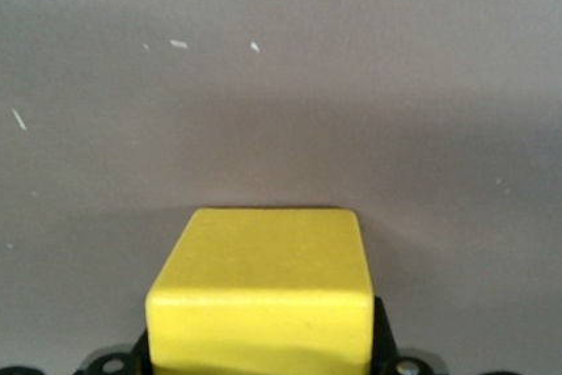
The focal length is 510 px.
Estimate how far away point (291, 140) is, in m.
0.151
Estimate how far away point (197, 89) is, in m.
0.148
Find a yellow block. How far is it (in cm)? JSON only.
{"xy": [260, 304], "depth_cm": 11.1}
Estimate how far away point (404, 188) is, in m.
0.155
